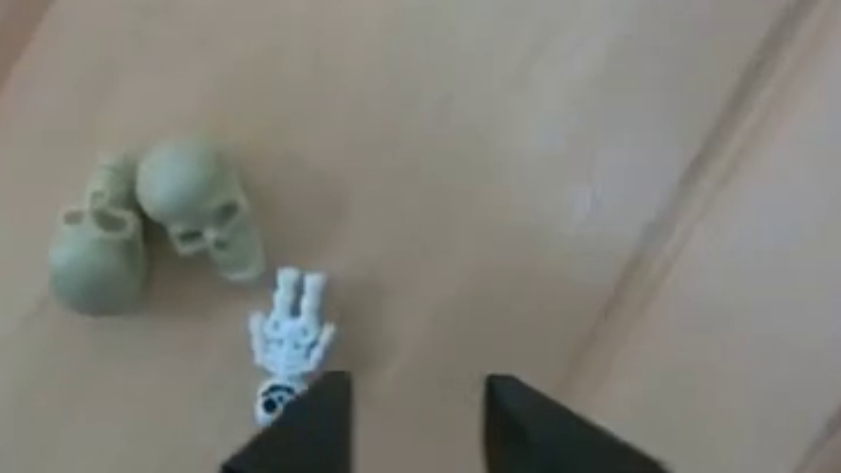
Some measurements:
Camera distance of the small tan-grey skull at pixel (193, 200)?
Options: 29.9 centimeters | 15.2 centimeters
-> 15.2 centimeters
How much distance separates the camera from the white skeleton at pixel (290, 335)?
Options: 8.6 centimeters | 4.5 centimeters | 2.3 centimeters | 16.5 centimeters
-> 16.5 centimeters
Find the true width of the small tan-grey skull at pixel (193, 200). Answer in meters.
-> 0.018 meters
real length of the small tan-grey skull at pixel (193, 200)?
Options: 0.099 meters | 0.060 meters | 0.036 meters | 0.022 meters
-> 0.036 meters
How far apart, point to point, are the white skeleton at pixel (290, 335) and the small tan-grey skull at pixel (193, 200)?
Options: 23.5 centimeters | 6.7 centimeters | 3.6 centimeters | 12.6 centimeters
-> 3.6 centimeters
